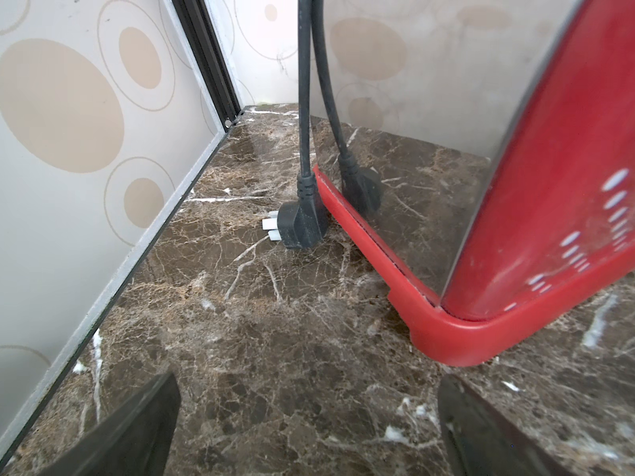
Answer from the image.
(1) Tell me the distance from the viewpoint to pixel <345, 285>. Use a full sentence.
Solution: The camera sees pixel <345, 285> at a depth of 20.0 cm.
(2) Along the viewing direction, how far away is pixel <80, 382>? Use a full sentence.
Solution: The estimated depth of pixel <80, 382> from the camera is 18.1 cm.
(3) Report the depth value at pixel <303, 331>. Use a full sentence.
Solution: Looking through the camera, pixel <303, 331> is about 18.3 cm away.
(4) Which of pixel <334, 321> or pixel <479, 278> is the shorter distance from the camera? Use a full sentence.
Solution: Between pixel <479, 278> and pixel <334, 321>, the nearer to the camera turns out to be pixel <479, 278>.
(5) How far does pixel <85, 403> lie from the point of view of this shot? Use a full sentence.
Solution: Looking through the camera, pixel <85, 403> is about 17.2 cm away.
